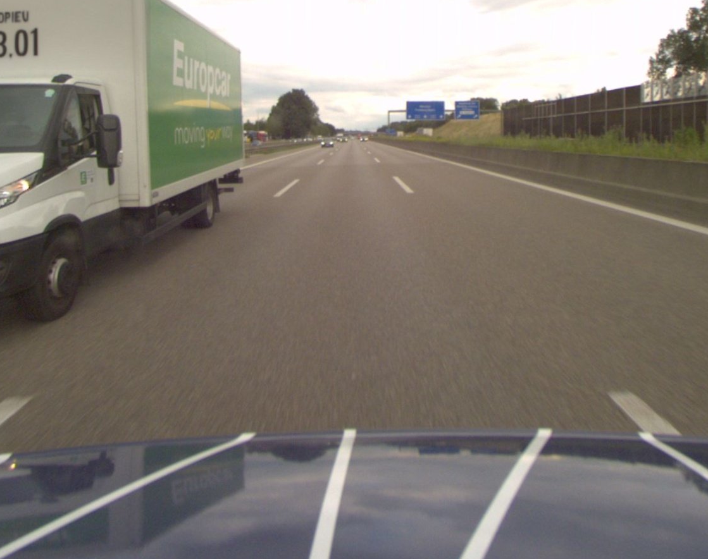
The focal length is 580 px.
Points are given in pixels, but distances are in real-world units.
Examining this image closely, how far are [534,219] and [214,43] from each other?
660 centimetres

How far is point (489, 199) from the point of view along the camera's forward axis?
13.9 meters

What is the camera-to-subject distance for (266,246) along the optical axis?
8.95 metres

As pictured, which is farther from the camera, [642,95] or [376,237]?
[642,95]

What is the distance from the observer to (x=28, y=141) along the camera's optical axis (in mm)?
6138

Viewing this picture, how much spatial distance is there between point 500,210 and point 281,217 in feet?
14.9

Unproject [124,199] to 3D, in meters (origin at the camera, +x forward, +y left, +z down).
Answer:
(6.44, 2.62, -0.90)

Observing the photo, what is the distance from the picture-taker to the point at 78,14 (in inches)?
232

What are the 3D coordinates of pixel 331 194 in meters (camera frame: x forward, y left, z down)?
(16.11, 0.70, -2.39)

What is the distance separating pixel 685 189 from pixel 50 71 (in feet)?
32.9

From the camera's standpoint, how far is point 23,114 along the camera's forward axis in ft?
20.2

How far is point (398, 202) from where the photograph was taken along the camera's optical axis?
13726mm

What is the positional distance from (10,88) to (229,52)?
5.11m

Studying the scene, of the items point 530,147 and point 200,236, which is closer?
point 200,236

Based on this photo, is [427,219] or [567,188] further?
[567,188]

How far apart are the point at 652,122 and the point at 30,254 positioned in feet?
219

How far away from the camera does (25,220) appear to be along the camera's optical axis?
4.68 metres

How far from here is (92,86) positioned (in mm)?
6112

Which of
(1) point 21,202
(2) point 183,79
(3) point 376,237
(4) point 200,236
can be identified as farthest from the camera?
(4) point 200,236

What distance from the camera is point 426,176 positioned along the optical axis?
20936 millimetres

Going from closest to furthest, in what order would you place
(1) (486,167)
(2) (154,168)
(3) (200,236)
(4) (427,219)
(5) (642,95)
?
(2) (154,168) < (3) (200,236) < (4) (427,219) < (1) (486,167) < (5) (642,95)

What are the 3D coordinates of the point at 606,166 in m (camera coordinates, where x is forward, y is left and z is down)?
(13.24, -5.83, -2.62)

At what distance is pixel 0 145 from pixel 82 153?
1.06 metres
